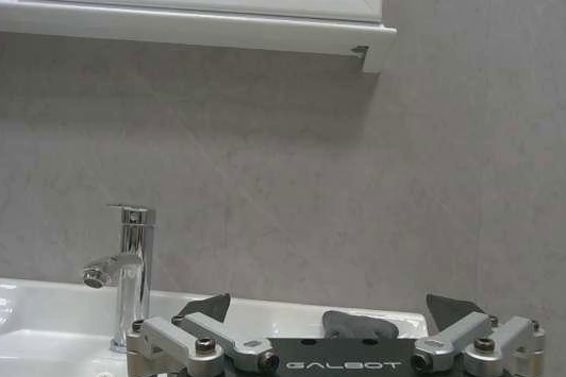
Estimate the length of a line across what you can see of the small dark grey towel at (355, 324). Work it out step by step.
Actual span ≈ 9.9 cm
Edges: (322, 323), (395, 327)
Span in the image = sqrt((395 - 322)^2 + (327 - 323)^2) = 73 px
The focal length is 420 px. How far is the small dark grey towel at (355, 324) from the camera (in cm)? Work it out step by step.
Distance from the camera = focal length * actual span / span in the image = 420 * 9.9 / 73 = 57.0 cm
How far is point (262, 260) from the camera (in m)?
0.632
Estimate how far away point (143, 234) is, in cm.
54.8
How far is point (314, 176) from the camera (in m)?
0.639
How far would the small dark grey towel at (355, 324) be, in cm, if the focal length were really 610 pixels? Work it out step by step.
Distance from the camera = focal length * actual span / span in the image = 610 * 9.9 / 73 = 82.7 cm
